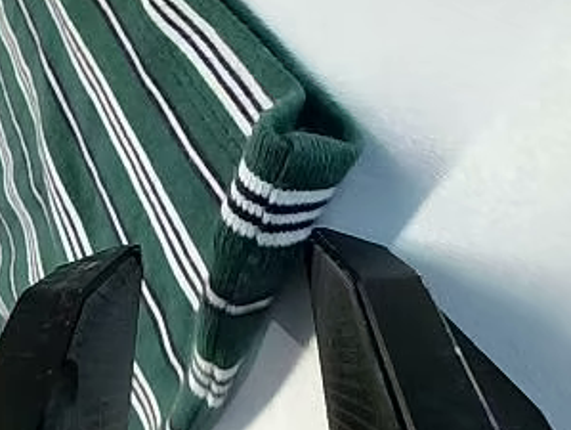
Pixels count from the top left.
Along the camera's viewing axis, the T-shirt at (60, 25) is 18.2 centimeters out.
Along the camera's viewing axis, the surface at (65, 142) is 17.6 centimeters out.
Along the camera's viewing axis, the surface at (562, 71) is 8.2 centimeters out.
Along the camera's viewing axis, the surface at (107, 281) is 7.7 centimeters out.
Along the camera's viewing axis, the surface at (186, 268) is 12.2 centimeters out.
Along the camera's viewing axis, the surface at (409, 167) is 9.5 centimeters out.
